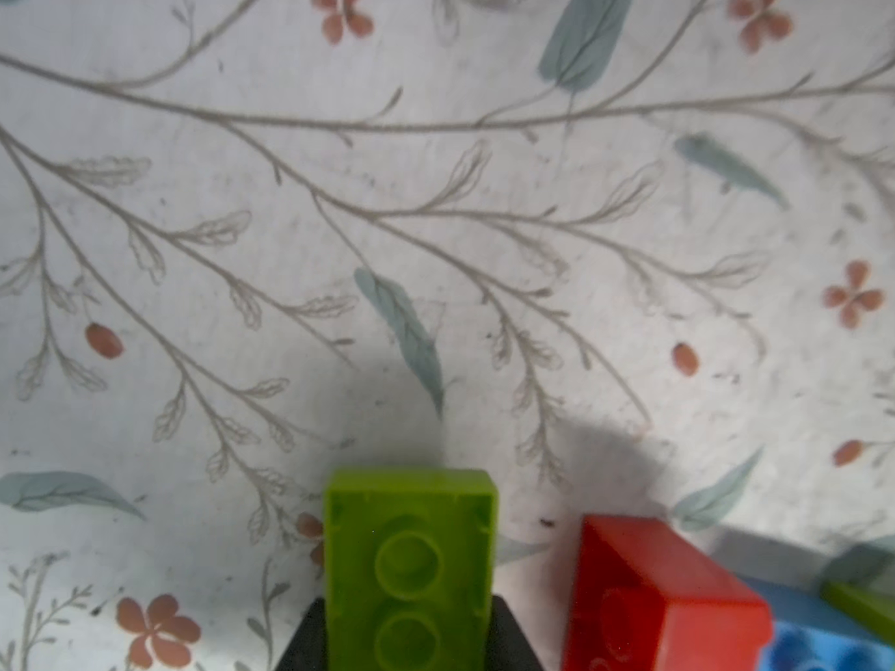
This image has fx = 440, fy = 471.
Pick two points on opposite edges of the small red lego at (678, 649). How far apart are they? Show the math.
True size ~ 3.7 cm
Opposite edges: (567, 632), (756, 661)
Apparent size = sqrt((756 - 567)**2 + (661 - 632)**2) = 191 px
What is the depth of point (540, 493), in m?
0.10
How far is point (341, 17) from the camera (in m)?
0.09
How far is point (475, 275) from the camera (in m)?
0.10
